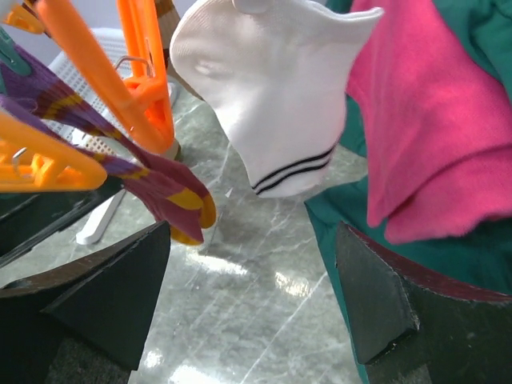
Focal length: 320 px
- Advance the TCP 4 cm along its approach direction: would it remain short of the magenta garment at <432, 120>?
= Yes.
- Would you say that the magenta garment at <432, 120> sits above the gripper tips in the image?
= Yes.
